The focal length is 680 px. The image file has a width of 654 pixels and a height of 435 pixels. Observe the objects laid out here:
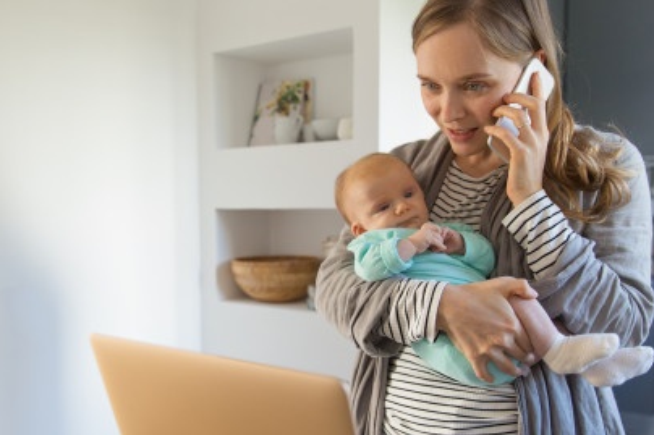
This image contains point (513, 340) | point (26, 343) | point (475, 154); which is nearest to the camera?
point (513, 340)

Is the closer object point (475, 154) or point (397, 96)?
point (475, 154)

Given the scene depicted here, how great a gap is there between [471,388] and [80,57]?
1599 millimetres

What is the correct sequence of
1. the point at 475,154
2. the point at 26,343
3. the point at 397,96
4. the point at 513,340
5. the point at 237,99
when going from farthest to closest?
1. the point at 237,99
2. the point at 397,96
3. the point at 26,343
4. the point at 475,154
5. the point at 513,340

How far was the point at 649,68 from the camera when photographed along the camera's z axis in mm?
3827

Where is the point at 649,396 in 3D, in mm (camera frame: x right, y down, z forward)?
(1670, 933, 3540)

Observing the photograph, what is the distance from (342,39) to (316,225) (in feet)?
2.33

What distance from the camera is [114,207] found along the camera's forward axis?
85.5 inches

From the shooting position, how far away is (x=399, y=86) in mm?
2226

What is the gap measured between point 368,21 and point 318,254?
2.96 ft

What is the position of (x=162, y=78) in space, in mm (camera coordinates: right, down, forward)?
(-577, -486, 2381)

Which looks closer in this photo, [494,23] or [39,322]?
[494,23]

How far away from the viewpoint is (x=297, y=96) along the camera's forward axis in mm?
2601

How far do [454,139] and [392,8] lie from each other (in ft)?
3.87

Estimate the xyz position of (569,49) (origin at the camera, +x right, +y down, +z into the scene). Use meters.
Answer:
(1.42, -0.99, 4.13)

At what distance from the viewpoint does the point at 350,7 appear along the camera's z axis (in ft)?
7.15

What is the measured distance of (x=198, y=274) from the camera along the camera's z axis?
254 centimetres

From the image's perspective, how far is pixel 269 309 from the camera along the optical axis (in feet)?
7.83

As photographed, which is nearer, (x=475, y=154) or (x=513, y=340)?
(x=513, y=340)

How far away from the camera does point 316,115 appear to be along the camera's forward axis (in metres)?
2.59

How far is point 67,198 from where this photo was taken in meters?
2.01

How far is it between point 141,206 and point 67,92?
1.48 ft

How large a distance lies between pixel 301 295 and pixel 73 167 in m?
0.92
